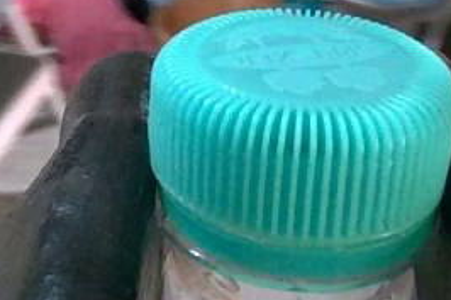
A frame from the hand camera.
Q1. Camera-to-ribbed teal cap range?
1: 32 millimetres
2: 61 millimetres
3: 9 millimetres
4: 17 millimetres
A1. 2

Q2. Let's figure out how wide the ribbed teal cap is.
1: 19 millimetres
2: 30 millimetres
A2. 2

